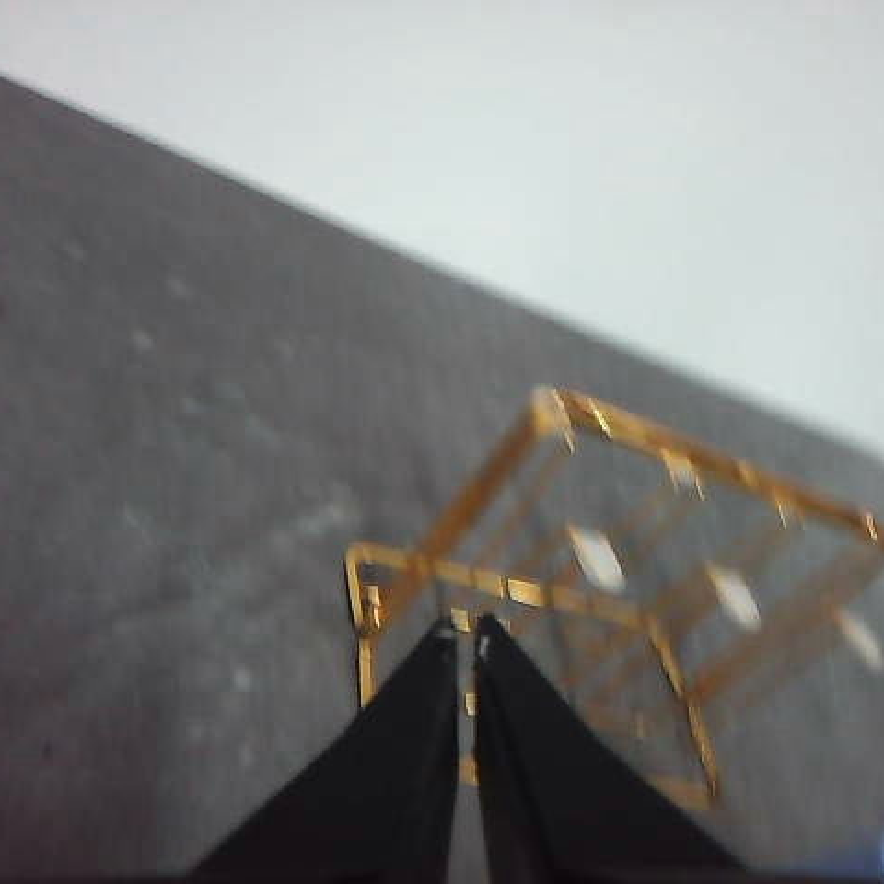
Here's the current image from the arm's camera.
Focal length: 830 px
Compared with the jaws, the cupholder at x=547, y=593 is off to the right.
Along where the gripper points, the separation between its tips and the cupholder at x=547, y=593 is 369 millimetres.
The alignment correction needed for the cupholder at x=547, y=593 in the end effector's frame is 53 millimetres right and 211 millimetres down.
